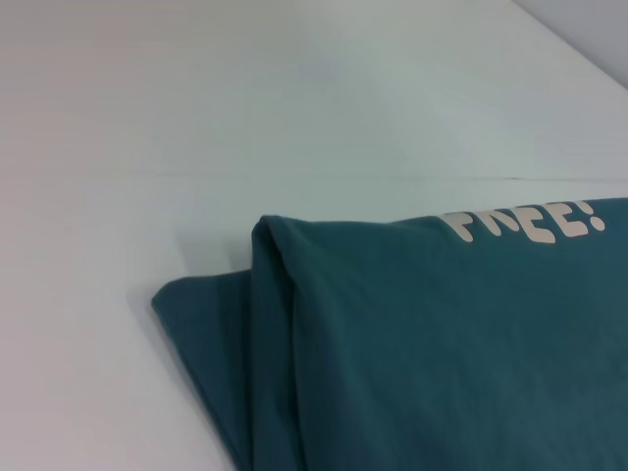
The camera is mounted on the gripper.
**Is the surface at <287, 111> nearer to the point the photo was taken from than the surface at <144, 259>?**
No

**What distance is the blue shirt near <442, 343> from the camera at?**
Around 13.3 inches

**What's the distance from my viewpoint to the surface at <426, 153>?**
Around 20.4 inches

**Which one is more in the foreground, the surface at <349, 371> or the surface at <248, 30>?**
The surface at <349, 371>

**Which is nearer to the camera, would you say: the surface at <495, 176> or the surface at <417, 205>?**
The surface at <417, 205>

